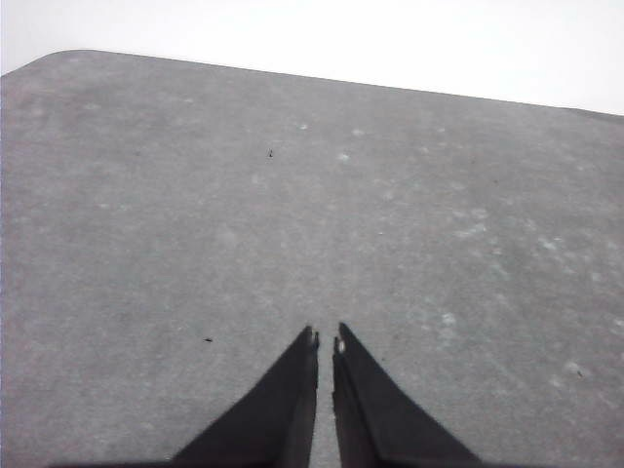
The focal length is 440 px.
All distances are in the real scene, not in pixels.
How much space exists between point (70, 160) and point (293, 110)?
271 millimetres

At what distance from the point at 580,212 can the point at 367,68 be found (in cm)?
38.9

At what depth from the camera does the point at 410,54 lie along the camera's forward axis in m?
0.674

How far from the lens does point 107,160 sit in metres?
0.408

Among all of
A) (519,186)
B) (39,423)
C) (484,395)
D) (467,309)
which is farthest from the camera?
(519,186)

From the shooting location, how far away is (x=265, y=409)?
8.2 cm

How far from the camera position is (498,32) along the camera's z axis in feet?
2.144

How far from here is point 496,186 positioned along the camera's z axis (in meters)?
0.462

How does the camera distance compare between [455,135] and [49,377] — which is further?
[455,135]

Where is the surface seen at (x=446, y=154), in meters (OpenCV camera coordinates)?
(0.141, -0.091, 0.515)

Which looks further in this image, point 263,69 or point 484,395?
point 263,69

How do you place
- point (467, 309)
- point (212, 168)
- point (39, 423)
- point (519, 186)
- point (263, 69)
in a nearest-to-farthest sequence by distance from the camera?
point (39, 423)
point (467, 309)
point (212, 168)
point (519, 186)
point (263, 69)

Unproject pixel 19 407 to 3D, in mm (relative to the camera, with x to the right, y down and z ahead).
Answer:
(-144, 82, 210)

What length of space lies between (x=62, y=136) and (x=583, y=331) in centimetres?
47.9

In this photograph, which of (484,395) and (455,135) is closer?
(484,395)

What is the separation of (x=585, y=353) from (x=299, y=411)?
267 mm

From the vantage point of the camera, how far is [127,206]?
35.4 centimetres

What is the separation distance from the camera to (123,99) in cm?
52.8

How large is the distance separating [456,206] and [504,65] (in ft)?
1.244

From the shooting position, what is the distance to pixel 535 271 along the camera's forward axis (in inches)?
13.72

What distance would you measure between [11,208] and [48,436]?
0.205m

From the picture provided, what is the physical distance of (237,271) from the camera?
306mm

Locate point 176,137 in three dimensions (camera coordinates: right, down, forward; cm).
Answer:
(-15.4, -10.0, 46.4)
